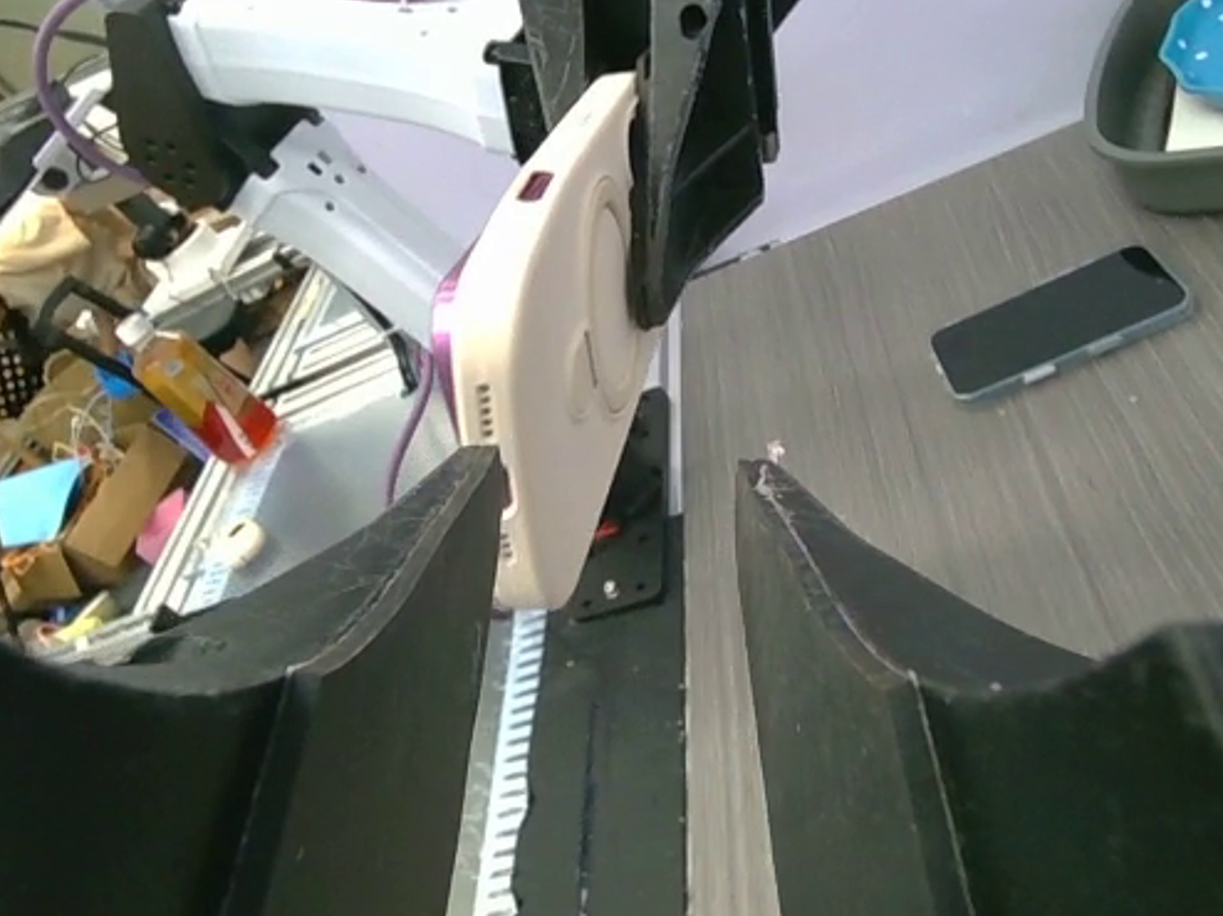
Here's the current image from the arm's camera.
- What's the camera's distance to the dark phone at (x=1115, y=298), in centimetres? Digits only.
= 59.9
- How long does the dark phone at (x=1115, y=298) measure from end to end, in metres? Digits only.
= 0.149
